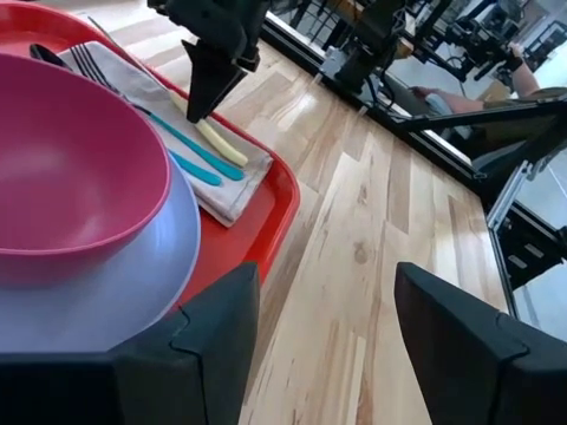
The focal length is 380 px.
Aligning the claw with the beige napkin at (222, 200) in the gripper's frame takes 8.1 centimetres left and 5.2 centimetres down.
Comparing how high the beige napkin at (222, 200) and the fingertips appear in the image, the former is higher.
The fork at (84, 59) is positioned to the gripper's left.
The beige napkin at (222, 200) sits 26.0 centimetres from the gripper's fingertips.
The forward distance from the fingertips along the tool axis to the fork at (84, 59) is 31.6 centimetres.
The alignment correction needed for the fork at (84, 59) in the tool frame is 22.7 centimetres left and 7.3 centimetres up.
